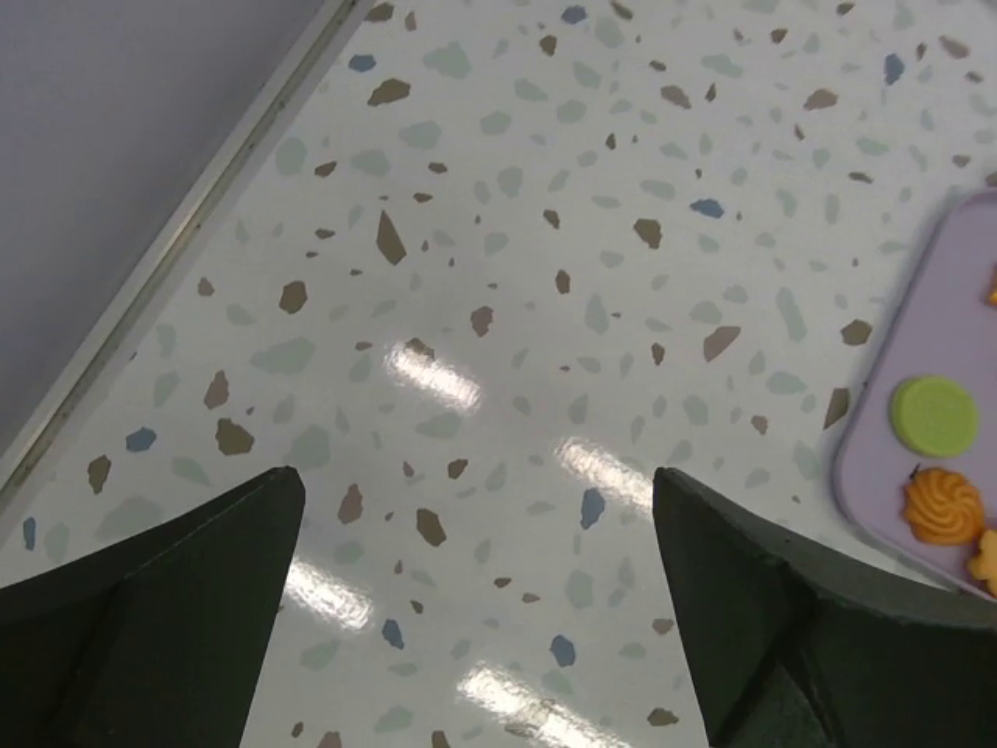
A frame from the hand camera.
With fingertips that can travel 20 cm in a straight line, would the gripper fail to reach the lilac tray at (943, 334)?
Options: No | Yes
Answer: Yes
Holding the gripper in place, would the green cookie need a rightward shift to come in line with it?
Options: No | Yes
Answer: No
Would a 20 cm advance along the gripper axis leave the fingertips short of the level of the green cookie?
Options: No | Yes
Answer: No
